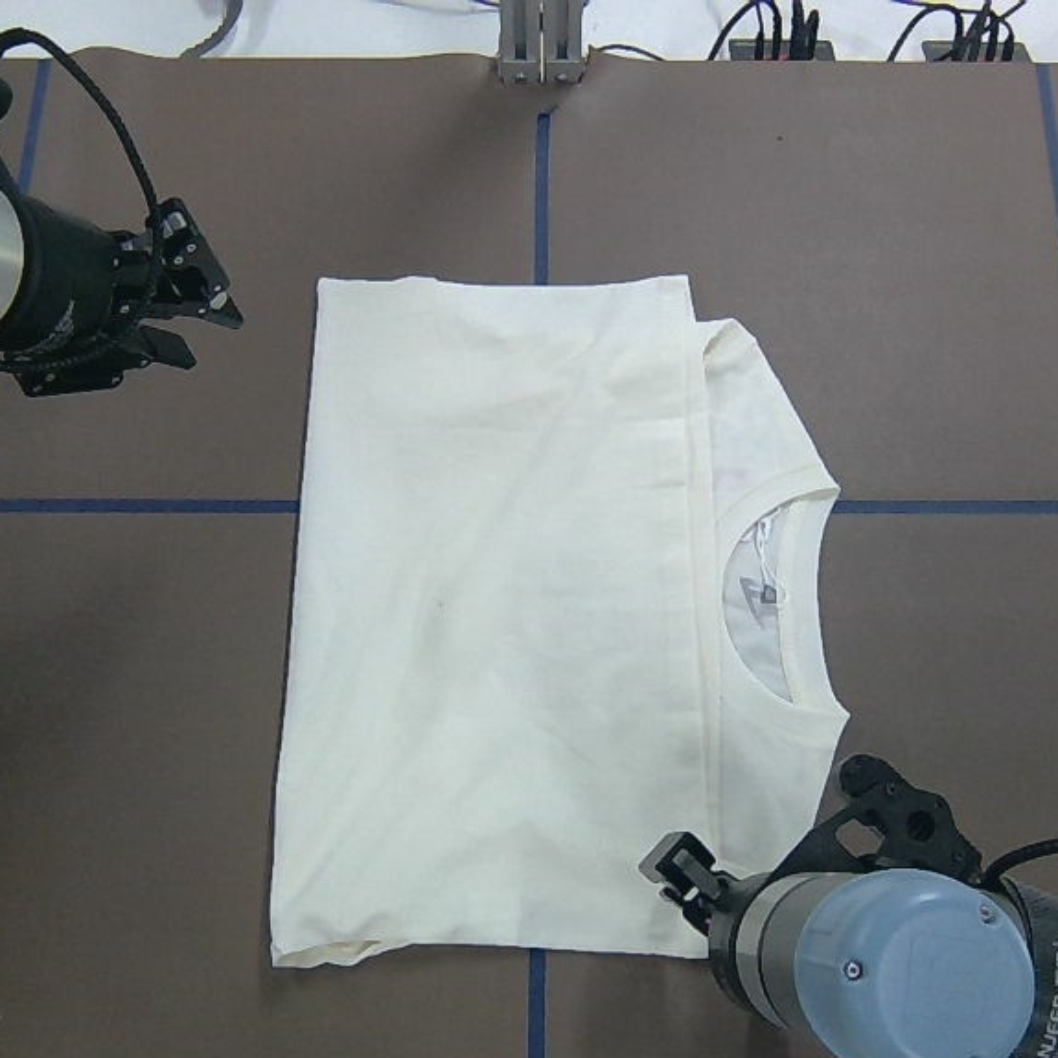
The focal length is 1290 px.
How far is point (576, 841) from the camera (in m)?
0.79
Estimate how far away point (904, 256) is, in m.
0.98
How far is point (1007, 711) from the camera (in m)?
0.85
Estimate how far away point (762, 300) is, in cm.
96.9
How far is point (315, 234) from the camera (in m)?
0.98
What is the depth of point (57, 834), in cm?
81.7
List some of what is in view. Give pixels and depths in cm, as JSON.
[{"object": "grey aluminium frame post", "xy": [540, 41], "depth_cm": 99.4}]
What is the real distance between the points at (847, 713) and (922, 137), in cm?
49.3
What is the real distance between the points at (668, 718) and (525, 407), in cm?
24.5
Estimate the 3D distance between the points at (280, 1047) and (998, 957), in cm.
46.6
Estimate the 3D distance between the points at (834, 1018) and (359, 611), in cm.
47.9
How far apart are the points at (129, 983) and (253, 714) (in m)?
0.18
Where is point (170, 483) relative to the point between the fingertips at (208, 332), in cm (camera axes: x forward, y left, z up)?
13.6, 6.5, -7.1
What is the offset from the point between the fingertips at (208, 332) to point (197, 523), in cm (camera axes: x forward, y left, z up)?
12.8, 4.4, -10.0
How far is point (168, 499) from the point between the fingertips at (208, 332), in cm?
17.0
